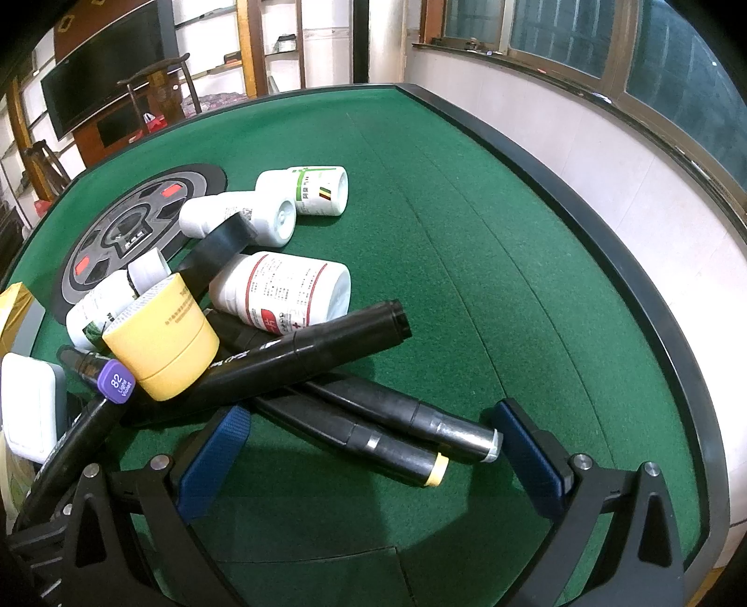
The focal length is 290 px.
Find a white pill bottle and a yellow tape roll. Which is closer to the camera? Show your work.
White pill bottle: at (281, 293), depth ≈ 10.7 cm
Yellow tape roll: at (162, 338), depth ≈ 7.6 cm
Depths: 7.6 < 10.7
Closer: yellow tape roll
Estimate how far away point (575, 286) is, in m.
0.155
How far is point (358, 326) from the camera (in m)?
0.089
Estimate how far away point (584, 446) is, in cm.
9.8
